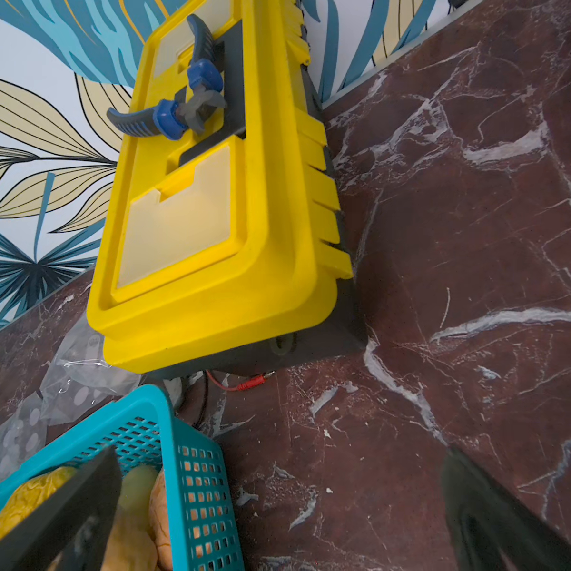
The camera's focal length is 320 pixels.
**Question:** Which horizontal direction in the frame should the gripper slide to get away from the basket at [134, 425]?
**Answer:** right

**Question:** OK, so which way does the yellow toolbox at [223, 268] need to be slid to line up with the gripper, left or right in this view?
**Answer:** right

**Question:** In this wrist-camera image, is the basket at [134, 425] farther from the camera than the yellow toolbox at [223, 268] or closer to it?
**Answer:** farther

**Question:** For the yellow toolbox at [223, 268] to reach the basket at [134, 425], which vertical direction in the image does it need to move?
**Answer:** down

